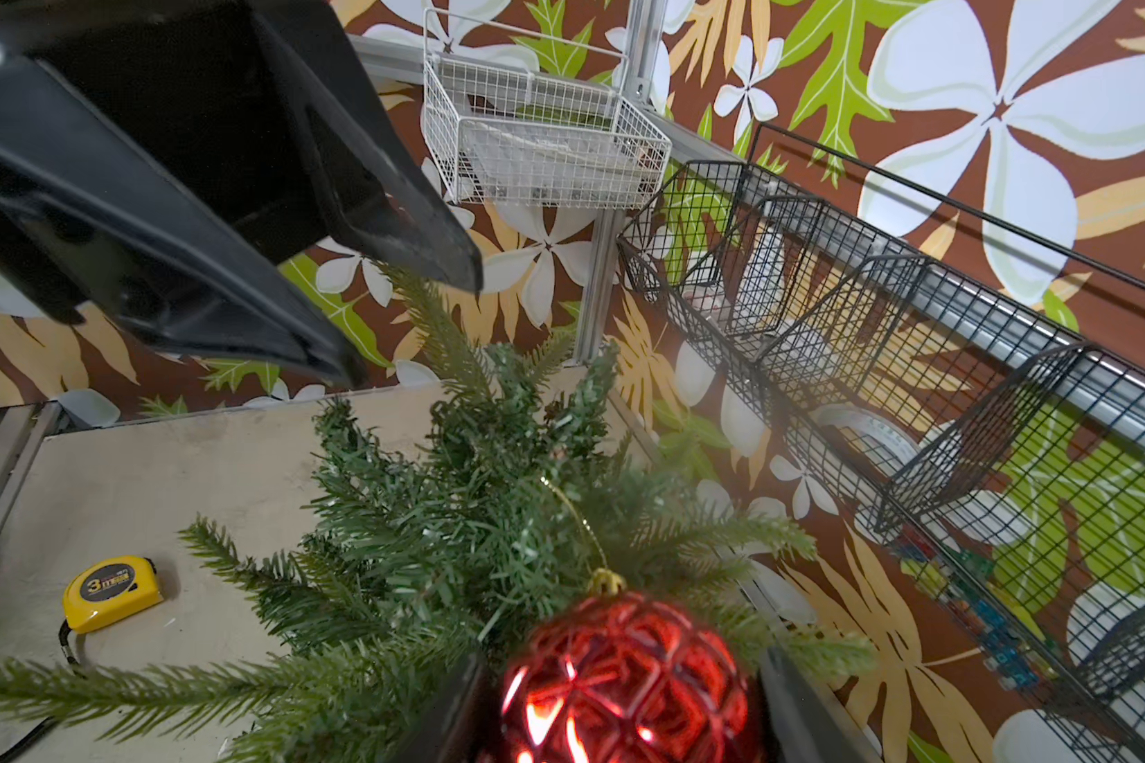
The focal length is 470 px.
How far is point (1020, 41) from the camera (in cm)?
30.9
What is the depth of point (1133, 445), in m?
0.291
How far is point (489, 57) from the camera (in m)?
0.571
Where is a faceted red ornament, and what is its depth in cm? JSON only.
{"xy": [627, 742], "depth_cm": 7.0}
